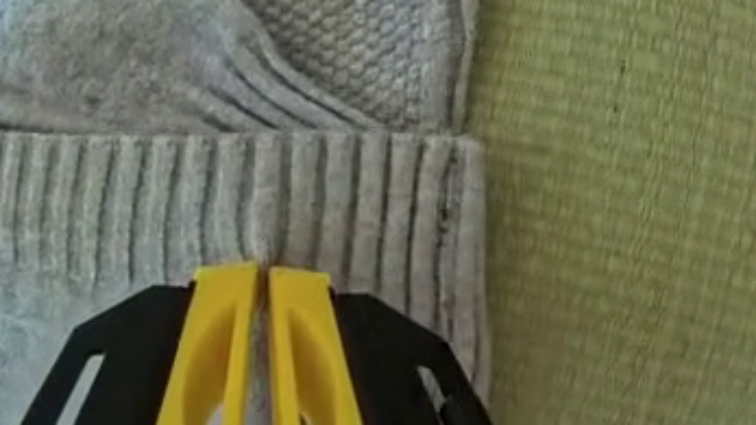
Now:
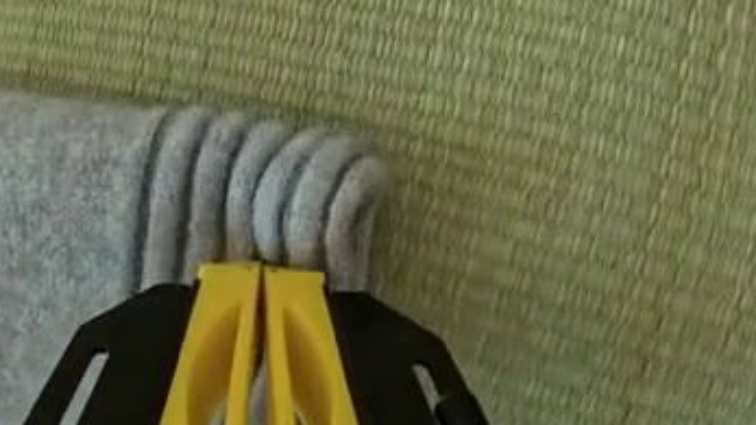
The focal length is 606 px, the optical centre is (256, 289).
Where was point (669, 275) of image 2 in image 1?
out of view
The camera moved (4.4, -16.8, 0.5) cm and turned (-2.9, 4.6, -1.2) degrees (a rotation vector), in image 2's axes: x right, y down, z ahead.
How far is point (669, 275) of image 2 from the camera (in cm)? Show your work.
Same point in image 1: out of view, so can't triangulate
Estimated depth ≈ 14.7 cm
